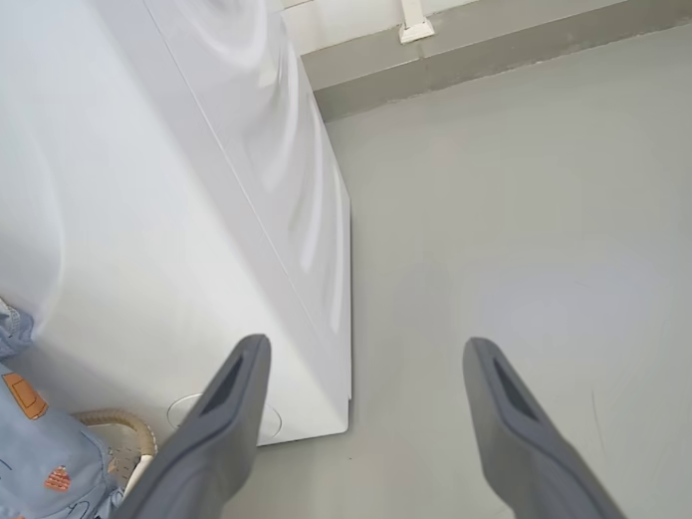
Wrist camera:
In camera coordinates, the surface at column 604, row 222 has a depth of 58 centimeters.
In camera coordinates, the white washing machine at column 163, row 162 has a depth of 28 centimeters.
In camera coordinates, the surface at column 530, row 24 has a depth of 89 centimeters.
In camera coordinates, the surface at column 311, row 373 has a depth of 41 centimeters.
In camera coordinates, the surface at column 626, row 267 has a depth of 53 centimeters.
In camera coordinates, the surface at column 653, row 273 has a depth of 51 centimeters.
